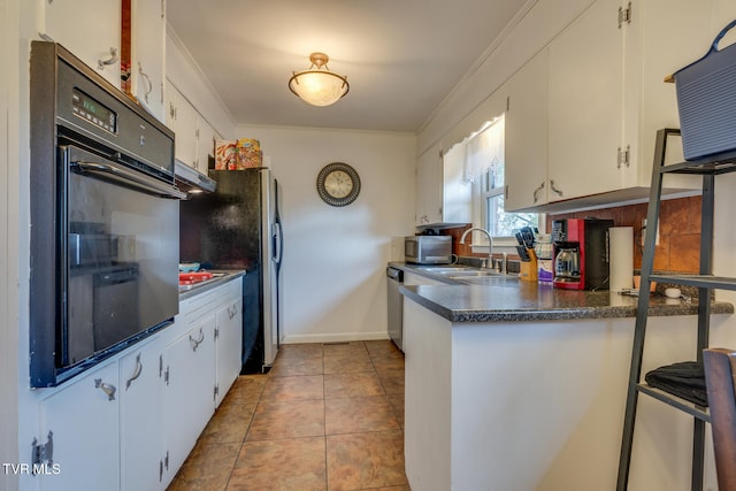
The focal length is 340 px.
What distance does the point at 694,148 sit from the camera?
899 mm

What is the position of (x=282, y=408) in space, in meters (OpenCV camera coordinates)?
(-0.57, 1.09, 2.30)

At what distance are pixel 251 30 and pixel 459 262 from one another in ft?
8.31

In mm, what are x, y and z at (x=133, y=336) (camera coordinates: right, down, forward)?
(-731, 284, 1076)

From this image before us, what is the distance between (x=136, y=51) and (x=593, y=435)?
2004 millimetres

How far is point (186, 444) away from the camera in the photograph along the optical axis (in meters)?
1.69

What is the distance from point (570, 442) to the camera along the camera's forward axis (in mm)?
1104

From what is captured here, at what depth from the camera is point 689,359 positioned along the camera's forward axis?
1.20 metres

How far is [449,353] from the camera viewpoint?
105 centimetres

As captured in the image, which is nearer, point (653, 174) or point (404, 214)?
point (653, 174)

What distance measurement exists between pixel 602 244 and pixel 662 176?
0.47m

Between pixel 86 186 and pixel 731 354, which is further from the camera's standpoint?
pixel 86 186

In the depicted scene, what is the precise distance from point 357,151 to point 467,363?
3.29 metres

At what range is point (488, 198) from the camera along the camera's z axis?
305 cm

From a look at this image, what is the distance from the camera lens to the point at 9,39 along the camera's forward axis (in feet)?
2.37

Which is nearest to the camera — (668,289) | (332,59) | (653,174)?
(653,174)

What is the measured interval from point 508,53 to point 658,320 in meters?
1.64

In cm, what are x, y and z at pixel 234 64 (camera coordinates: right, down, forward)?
(-96, -130, 248)

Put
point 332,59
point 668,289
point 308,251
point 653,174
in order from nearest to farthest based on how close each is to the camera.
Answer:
point 653,174 < point 668,289 < point 332,59 < point 308,251

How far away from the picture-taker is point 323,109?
3307mm

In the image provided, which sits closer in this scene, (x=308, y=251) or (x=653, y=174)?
(x=653, y=174)

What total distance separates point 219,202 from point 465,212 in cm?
219

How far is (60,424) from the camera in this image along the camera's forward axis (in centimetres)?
85
